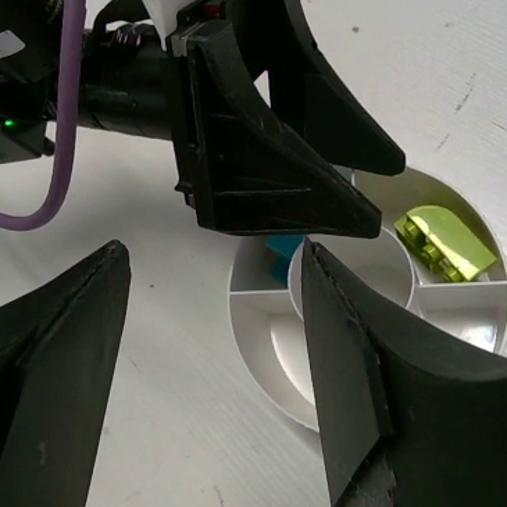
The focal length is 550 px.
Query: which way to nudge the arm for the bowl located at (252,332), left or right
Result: right
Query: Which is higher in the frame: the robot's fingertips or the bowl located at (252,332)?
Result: the robot's fingertips
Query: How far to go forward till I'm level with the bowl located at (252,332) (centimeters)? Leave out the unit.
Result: 6.3
